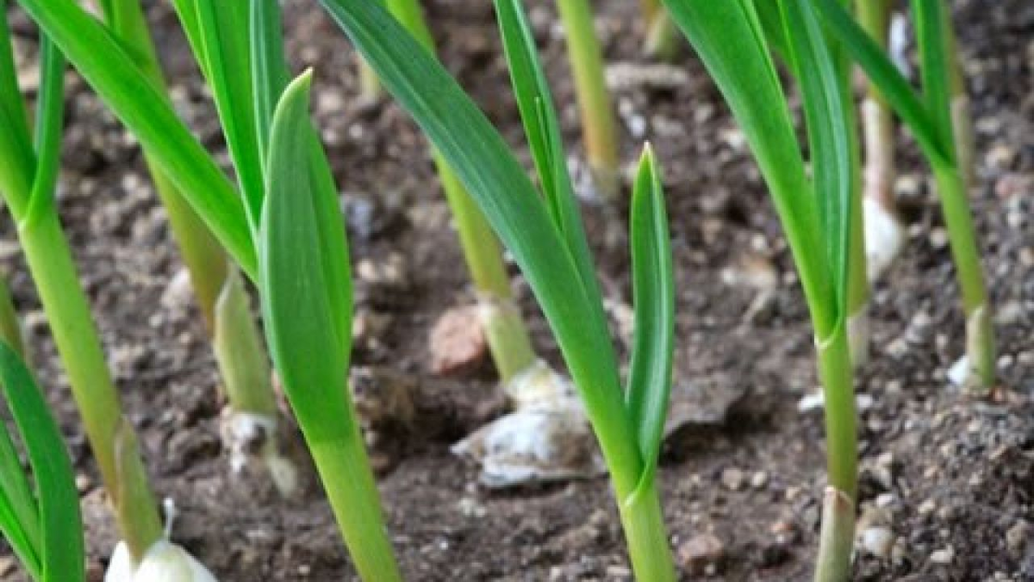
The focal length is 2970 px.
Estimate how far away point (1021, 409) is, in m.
0.613
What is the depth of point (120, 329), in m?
0.683
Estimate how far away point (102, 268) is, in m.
0.707
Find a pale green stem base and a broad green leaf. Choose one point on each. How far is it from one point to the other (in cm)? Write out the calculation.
Pale green stem base: at (87, 367), depth ≈ 56.2 cm
Broad green leaf: at (306, 272), depth ≈ 48.4 cm
Offset across the image ≈ 5.0 cm
Depth offset = 56.2 - 48.4 = 7.8 cm
Distance = sqrt(offset across the image^2 + depth offset^2) = sqrt(5.0^2 + 7.8^2) = 9.3 cm
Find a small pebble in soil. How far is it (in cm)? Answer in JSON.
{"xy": [457, 341], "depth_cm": 66.1}
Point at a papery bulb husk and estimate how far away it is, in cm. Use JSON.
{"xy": [157, 566], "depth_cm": 56.7}
